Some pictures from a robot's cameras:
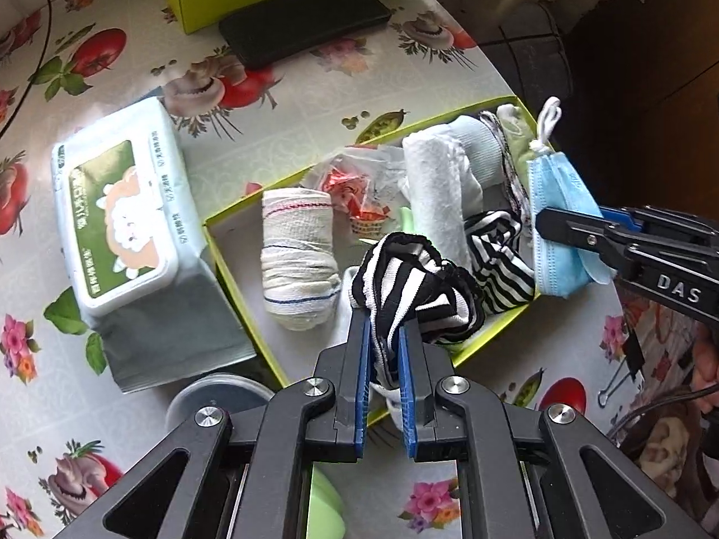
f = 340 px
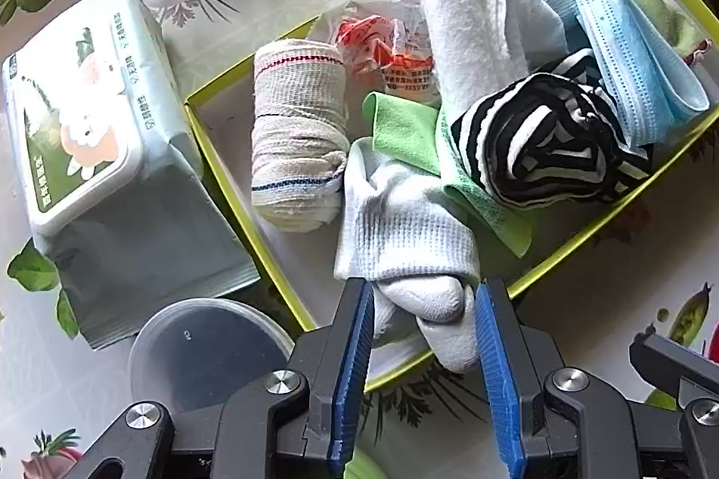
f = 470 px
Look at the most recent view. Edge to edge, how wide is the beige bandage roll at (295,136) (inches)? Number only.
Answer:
1.6
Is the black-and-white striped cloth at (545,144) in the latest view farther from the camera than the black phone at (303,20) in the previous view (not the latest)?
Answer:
no
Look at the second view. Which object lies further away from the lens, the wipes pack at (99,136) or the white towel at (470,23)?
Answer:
white towel
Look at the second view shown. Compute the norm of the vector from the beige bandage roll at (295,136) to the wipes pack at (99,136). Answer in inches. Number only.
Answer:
3.3
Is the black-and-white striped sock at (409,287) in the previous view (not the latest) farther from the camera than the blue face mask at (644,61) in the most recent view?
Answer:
no
